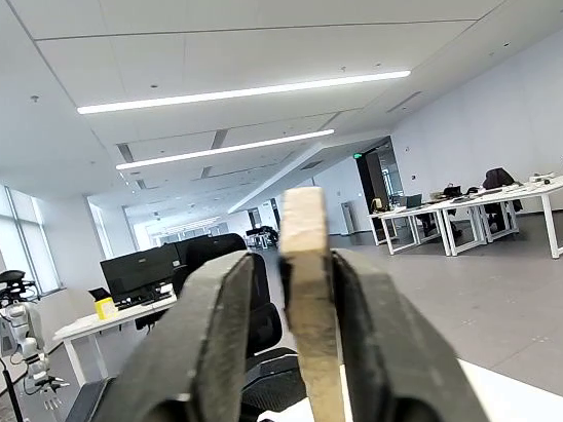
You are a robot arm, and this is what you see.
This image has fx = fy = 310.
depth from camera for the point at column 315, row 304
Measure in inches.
3.3in
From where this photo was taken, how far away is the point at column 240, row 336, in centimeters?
8.5cm
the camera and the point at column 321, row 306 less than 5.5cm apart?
no
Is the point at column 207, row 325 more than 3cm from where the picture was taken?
yes
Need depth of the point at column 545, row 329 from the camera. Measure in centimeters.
171.1cm
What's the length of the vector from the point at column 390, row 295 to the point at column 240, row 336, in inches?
1.8in
